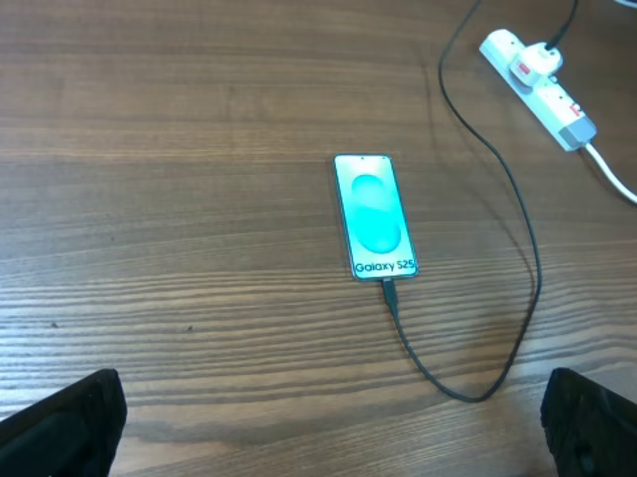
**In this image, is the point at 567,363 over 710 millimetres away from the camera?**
no

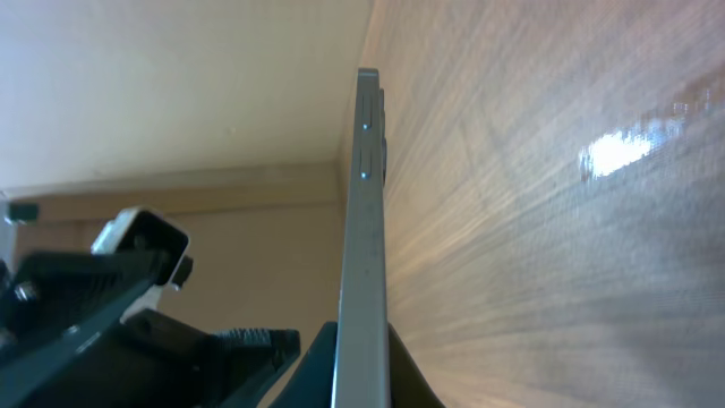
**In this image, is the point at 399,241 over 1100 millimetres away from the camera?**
no

